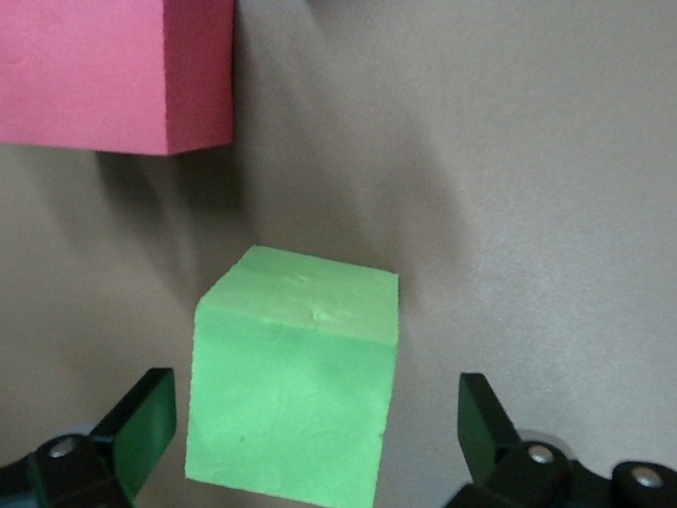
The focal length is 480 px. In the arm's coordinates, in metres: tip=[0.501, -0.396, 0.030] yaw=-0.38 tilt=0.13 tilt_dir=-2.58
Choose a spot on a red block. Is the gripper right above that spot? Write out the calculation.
Red block: pixel (93, 16)
Where the gripper would land: (317, 397)
Offset right in the image ~ -0.050 m
Offset up in the image ~ 0.120 m
Image right, in the arm's axes = (cos(yaw), sin(yaw)) = (cos(-0.38), sin(-0.38)) = (0.929, -0.371)
Image up, in the arm's axes = (-sin(yaw), cos(yaw)) = (0.371, 0.929)
Move = offset right * image right + offset up * image up = -0.050 * (0.929, -0.371) + 0.120 * (0.371, 0.929) = (-0.002, 0.130) m
Goal = tip + move = (0.501, -0.396) + (-0.002, 0.130) = (0.499, -0.266) m
Length of the move = sqrt((-0.002)**2 + 0.130**2) = 0.130 m
Lined up (within 0.02 m)? 0.130 >= 0.02, so no
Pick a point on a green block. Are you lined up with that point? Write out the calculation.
Green block: pixel (296, 352)
Where the gripper would land: (317, 397)
Offset right in the image ~ -0.002 m
Offset up in the image ~ 0.028 m
Image right, in the arm's axes = (cos(yaw), sin(yaw)) = (cos(-0.38), sin(-0.38)) = (0.929, -0.371)
Image up, in the arm's axes = (-sin(yaw), cos(yaw)) = (0.371, 0.929)
Move = offset right * image right + offset up * image up = -0.002 * (0.929, -0.371) + 0.028 * (0.371, 0.929) = (0.009, 0.027) m
Goal = tip + move = (0.501, -0.396) + (0.009, 0.027) = (0.510, -0.369) m
Length of the move = sqrt(0.009**2 + 0.027**2) = 0.028 m
Lined up (within 0.02 m)? 0.028 >= 0.02, so no
